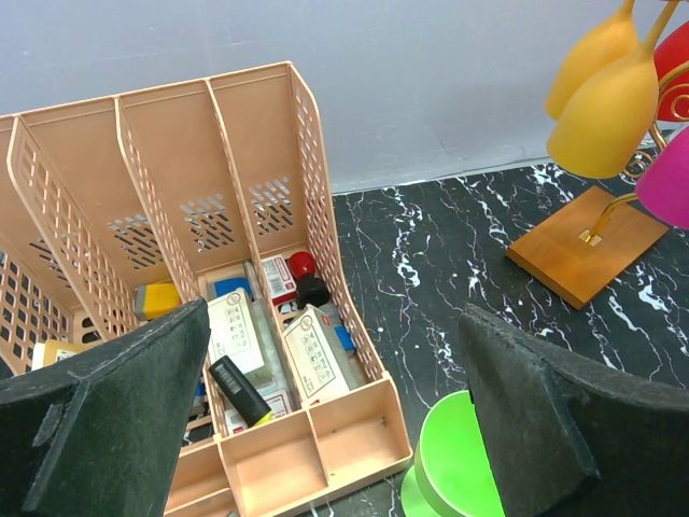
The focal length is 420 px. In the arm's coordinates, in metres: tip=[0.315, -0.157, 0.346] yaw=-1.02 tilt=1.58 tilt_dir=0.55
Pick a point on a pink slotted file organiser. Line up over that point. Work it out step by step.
Pink slotted file organiser: pixel (162, 162)
Going straight down, the gripper lands at: (333, 507)
Gap right in the image ≈ -0.179 m
Gap up in the image ≈ 0.273 m
Image right, in the arm's axes = (cos(yaw), sin(yaw)) = (cos(-1.02), sin(-1.02)) = (0.523, -0.852)
Image up, in the arm's axes = (-sin(yaw), cos(yaw)) = (0.852, 0.523)
Move = gap right × image right + gap up × image up = -0.179 × (0.523, -0.852) + 0.273 × (0.852, 0.523) = (0.139, 0.295) m
Goal = tip + move = (0.315, -0.157) + (0.139, 0.295) = (0.454, 0.138) m
Length of the move = √(0.139² + 0.295²) = 0.326 m
Lined up to begin with (within 0.02 m)? 0.326 ≥ 0.02, so no
